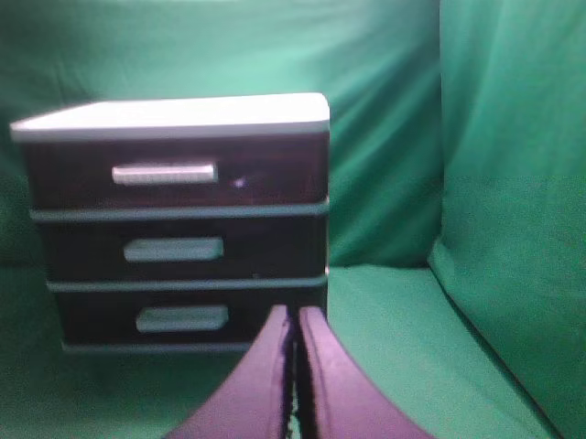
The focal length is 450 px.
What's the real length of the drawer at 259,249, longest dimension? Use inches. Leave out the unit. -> 12.3
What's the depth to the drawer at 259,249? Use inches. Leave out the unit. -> 19.7
